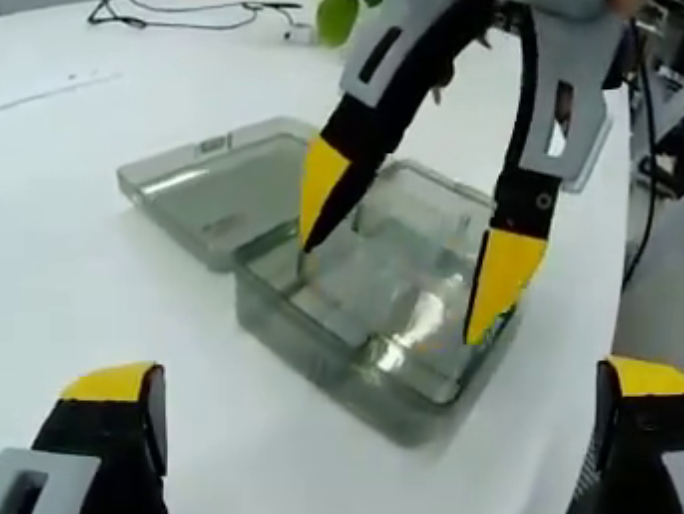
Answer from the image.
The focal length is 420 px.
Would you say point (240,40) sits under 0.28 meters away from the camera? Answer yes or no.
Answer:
No.
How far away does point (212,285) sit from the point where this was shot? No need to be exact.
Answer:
0.23 meters.
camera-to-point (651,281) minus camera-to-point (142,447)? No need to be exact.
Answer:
0.21 meters.
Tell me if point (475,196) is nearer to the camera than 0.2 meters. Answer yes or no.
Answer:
No.
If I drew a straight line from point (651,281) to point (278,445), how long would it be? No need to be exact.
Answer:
0.31 meters.
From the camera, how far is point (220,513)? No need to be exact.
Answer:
0.14 meters.
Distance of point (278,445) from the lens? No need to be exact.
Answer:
0.17 meters.
